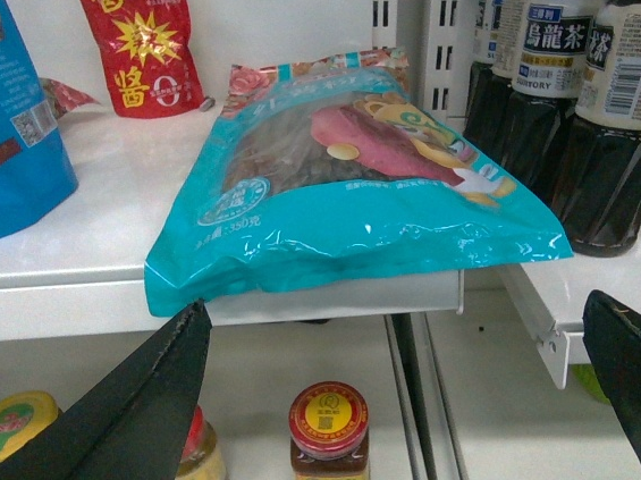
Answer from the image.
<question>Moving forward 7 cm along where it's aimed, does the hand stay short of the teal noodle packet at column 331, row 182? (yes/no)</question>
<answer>yes</answer>
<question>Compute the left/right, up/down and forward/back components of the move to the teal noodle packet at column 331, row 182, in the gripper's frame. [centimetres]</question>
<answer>It's 1.9 cm to the left, 3.7 cm down and 14.6 cm forward.</answer>
